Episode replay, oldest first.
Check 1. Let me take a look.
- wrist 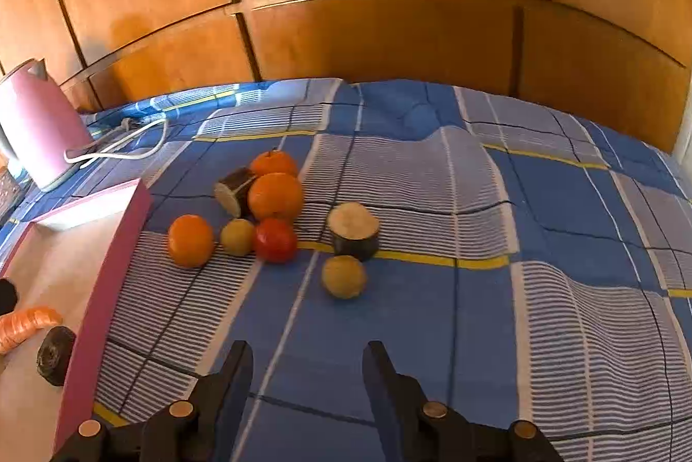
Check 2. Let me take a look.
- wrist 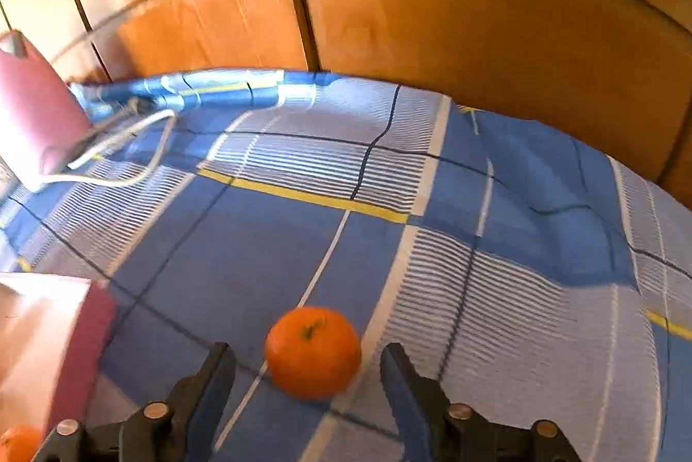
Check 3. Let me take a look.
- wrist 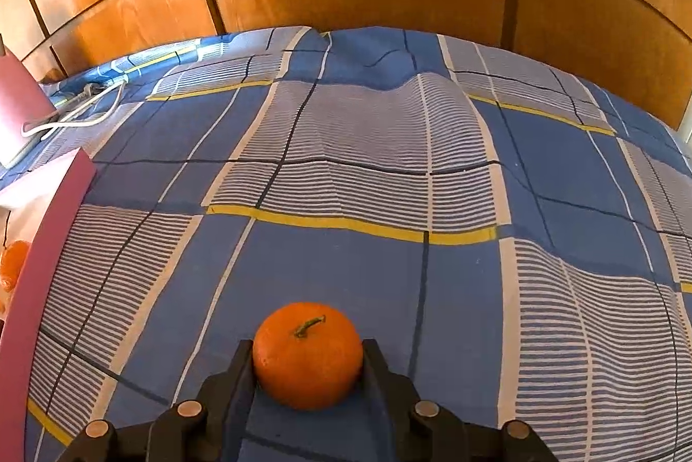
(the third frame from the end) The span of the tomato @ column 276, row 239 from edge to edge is 2.8 centimetres.
